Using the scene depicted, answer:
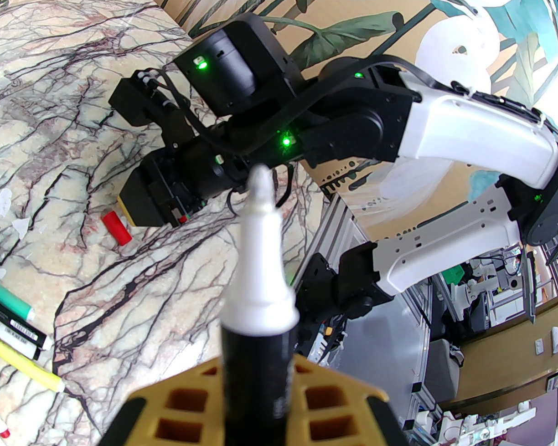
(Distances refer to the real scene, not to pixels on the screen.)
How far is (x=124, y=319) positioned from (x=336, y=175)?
0.549m

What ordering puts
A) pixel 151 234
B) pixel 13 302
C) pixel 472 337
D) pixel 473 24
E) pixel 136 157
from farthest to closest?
pixel 472 337 → pixel 473 24 → pixel 136 157 → pixel 151 234 → pixel 13 302

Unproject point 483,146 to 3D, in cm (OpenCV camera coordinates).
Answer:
(17.1, -6.1, 19.9)

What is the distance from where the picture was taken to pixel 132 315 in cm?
27.8

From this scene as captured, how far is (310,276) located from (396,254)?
0.174 m

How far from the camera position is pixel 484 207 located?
28.5cm

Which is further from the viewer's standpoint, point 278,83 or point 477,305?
point 477,305

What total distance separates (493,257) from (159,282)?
0.757 meters

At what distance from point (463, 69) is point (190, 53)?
0.552 meters

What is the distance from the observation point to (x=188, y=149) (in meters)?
0.246

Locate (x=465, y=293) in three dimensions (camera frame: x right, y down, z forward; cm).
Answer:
(81.7, 30.6, 109.6)

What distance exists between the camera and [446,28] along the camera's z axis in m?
0.421

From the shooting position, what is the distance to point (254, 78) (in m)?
0.190

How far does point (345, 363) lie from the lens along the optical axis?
48.5 centimetres

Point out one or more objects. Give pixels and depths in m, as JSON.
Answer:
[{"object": "black pen", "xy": [259, 265], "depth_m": 0.053}]

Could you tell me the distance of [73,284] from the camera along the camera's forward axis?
0.243 metres

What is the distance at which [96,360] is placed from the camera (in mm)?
228
